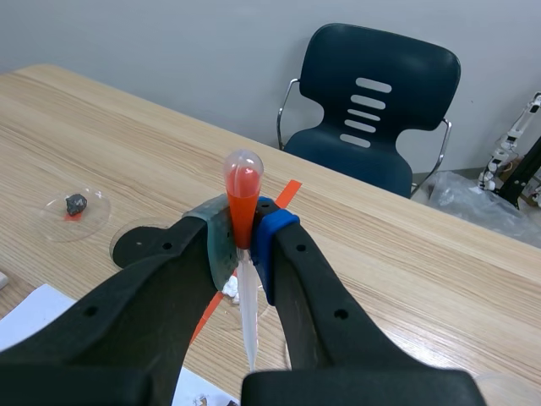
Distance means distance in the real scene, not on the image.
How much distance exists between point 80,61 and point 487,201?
1685mm

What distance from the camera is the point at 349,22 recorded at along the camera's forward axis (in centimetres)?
101.2

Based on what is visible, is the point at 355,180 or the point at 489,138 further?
the point at 489,138

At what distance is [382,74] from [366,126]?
0.633ft

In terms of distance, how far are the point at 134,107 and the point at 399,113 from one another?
75.1 cm

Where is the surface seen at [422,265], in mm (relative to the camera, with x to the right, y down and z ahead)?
(200, 87, 450)

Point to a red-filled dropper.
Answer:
[242,189]

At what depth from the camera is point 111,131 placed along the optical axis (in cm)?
58.3

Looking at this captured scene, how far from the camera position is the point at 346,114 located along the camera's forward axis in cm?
109.1

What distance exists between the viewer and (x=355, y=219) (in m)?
0.498

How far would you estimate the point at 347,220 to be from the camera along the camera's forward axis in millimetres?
494

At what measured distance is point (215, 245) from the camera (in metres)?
0.106

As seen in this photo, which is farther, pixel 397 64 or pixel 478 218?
pixel 478 218

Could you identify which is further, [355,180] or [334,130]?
[334,130]

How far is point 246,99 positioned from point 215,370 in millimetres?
961

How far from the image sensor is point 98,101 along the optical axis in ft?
2.113

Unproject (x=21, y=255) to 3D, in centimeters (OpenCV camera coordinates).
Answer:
(-30.7, 6.6, 39.3)

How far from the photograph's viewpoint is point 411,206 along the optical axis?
53.0 cm
